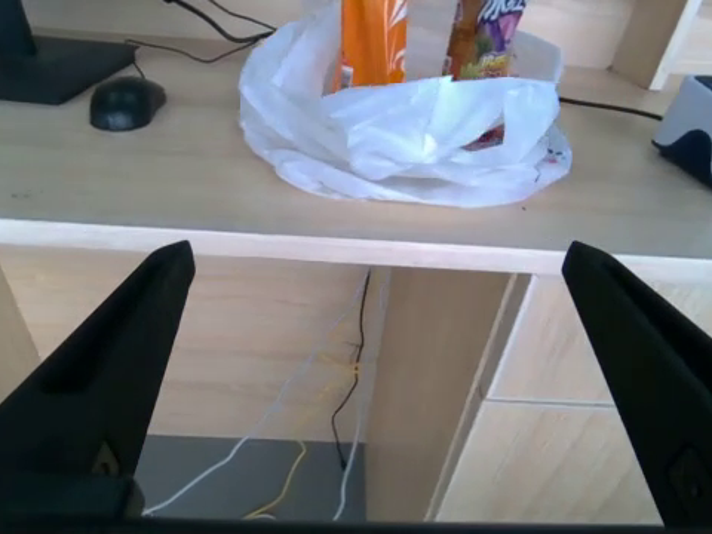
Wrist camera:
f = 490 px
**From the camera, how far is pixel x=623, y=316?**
10.6 cm.

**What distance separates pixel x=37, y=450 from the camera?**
6.8 cm.

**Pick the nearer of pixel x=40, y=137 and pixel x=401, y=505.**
Pixel x=40, y=137.

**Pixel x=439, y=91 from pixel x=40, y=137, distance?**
33.5 cm.

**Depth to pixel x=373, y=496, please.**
96.4 cm.

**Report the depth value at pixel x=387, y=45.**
40.5 cm.

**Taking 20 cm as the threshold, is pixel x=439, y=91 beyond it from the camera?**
Yes.

